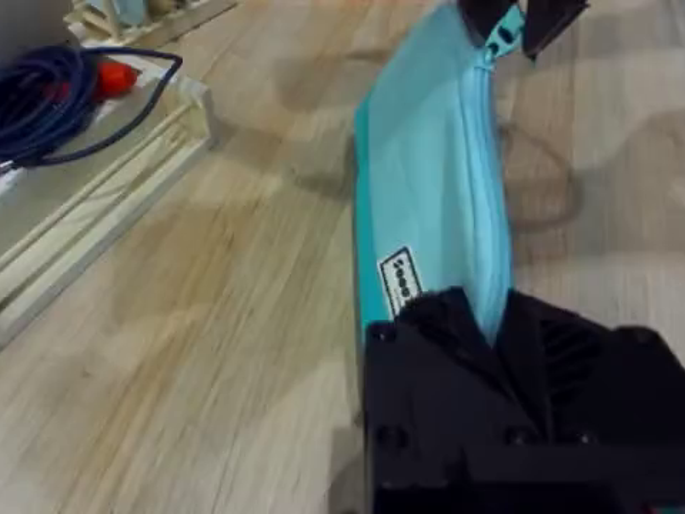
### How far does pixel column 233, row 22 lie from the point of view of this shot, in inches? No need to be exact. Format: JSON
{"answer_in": 17}

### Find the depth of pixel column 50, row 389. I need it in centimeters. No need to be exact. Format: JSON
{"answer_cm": 25}

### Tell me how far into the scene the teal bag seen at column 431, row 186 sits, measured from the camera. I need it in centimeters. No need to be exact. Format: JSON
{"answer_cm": 21}

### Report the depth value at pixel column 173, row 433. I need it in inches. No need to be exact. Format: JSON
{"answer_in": 9}

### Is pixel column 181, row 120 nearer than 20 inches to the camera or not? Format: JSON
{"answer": true}

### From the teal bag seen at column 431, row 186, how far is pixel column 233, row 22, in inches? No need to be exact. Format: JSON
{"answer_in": 12}

